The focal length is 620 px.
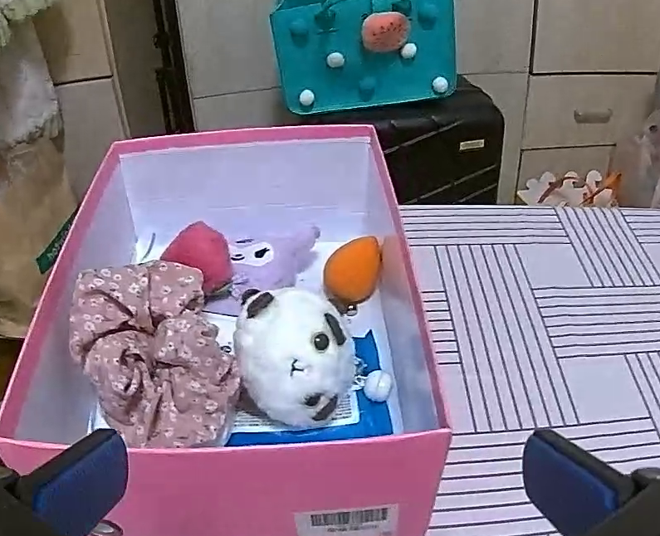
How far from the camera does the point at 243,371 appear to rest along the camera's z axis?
13.13 inches

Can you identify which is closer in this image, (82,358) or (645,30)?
(82,358)

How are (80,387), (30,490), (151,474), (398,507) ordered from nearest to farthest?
(30,490)
(151,474)
(398,507)
(80,387)

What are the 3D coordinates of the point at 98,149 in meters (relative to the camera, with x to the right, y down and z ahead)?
(-0.524, -0.272, 1.324)

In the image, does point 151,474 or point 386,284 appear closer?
point 151,474

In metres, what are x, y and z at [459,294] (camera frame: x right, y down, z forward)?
(0.101, 0.021, 0.477)

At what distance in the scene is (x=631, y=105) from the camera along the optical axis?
130.3 cm

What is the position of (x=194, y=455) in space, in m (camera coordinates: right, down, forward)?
(-0.055, 0.076, 0.240)

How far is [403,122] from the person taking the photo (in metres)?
1.020

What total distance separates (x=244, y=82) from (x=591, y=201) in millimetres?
809

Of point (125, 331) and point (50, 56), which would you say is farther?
point (50, 56)

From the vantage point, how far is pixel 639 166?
1281 millimetres

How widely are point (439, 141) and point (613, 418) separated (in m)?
0.741

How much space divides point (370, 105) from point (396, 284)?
715mm

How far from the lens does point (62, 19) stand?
1124mm

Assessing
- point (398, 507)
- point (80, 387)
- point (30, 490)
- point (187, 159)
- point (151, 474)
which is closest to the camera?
point (30, 490)

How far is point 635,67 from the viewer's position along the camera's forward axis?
124.1 centimetres

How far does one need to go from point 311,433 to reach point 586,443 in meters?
0.175

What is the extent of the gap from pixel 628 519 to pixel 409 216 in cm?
49.2

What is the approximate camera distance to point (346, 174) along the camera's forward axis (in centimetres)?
48.3

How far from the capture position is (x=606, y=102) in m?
1.292

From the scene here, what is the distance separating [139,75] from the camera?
4.292 feet

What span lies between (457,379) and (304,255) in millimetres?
150
